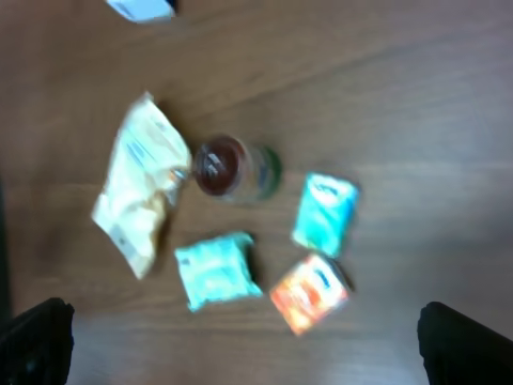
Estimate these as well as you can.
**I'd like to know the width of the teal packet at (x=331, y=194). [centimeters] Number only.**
5.1

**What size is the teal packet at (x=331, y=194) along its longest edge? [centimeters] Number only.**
7.5

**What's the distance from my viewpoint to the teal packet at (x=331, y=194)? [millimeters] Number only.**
347

